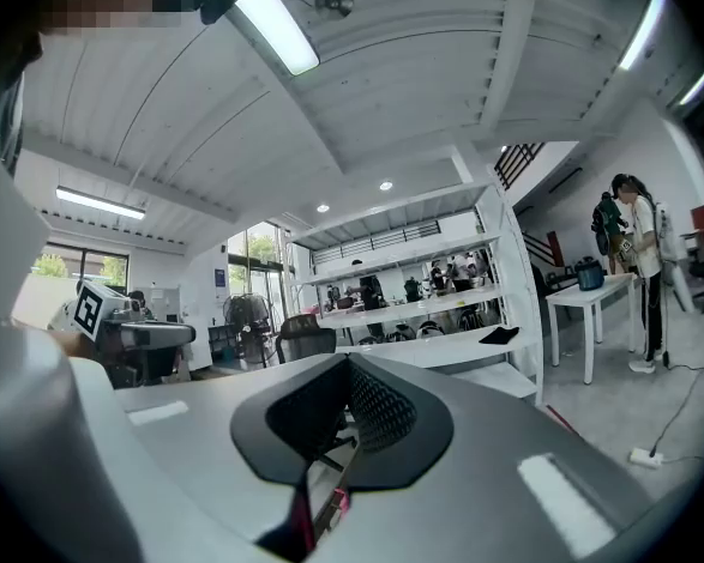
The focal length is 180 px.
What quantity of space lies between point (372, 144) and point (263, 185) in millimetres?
1508

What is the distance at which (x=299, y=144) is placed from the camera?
158.7 cm

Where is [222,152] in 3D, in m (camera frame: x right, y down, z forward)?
(-1.368, -1.327, 1.377)

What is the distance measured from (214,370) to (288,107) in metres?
4.169

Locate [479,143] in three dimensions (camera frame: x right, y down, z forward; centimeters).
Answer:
(154.3, -163.0, 154.5)

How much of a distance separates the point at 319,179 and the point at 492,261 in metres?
2.263

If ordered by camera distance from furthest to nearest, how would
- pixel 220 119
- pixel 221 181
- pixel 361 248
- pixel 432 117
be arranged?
pixel 361 248, pixel 221 181, pixel 432 117, pixel 220 119

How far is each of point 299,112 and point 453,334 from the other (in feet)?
8.100

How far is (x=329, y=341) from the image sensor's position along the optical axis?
4.398 ft

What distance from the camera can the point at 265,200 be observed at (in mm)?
2398

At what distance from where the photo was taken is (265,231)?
6.369 m

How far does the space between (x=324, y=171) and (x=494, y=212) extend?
2043mm

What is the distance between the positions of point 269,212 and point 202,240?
175.0 centimetres

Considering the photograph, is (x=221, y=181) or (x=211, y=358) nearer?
(x=221, y=181)

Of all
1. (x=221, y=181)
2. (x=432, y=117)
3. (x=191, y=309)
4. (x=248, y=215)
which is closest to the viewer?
(x=432, y=117)

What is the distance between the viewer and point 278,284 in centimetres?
672.5

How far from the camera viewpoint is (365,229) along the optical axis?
177.5 centimetres

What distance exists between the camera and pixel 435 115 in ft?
4.621

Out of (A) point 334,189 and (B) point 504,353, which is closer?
(B) point 504,353

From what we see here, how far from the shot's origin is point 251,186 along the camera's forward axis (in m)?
2.037

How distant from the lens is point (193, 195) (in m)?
1.808

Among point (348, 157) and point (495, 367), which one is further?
point (348, 157)

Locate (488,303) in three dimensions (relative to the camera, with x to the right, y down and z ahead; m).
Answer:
(3.021, 0.538, 3.471)
